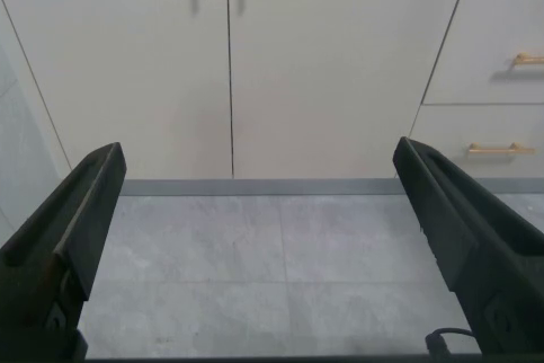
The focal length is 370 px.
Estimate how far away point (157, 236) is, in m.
0.95
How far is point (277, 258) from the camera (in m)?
0.89
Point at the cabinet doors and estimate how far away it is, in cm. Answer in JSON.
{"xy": [224, 63], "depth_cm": 73.9}
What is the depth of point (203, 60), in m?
0.73
